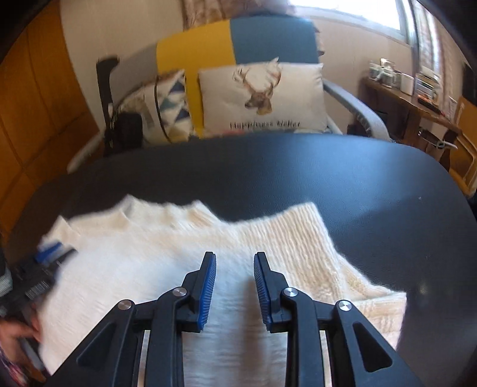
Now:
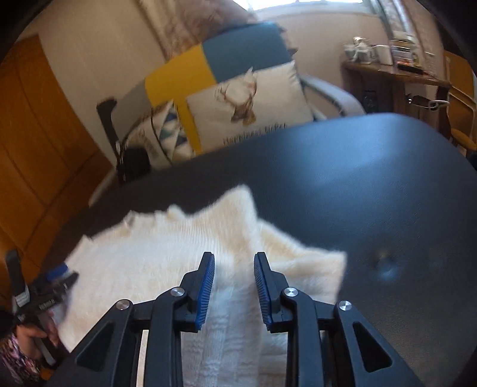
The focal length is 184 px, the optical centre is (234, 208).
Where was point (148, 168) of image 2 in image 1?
[140, 139]
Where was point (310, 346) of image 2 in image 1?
on the gripper
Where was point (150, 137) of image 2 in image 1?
[150, 104]
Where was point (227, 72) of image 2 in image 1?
[250, 56]
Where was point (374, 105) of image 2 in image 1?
hidden
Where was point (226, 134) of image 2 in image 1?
[236, 118]
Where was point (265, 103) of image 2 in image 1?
[285, 97]
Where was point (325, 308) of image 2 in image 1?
on the gripper
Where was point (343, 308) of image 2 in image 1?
on the gripper
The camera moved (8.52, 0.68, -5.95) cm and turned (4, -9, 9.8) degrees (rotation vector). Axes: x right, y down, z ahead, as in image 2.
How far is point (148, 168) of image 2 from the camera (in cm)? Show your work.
In image 1: (140, 139)
Lens distortion: too large to triangulate
Depth ≈ 82.4 cm
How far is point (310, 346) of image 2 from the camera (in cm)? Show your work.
In image 1: it moves with the camera, so can't triangulate
Depth ≈ 4.2 cm
